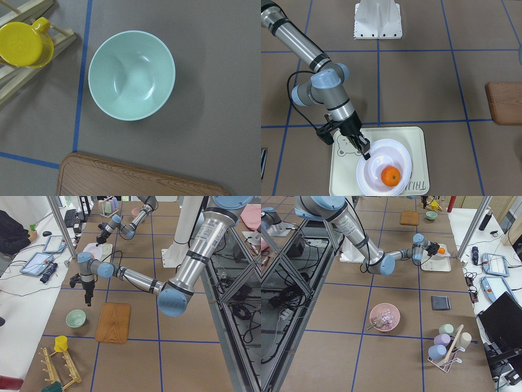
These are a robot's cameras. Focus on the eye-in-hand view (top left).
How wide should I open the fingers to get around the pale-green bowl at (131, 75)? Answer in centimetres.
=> 13.4
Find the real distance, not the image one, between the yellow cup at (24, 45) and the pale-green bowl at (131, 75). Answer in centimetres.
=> 17.5
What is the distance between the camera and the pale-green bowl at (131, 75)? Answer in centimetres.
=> 33.5
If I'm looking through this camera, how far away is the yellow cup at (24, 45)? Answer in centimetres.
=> 29.1
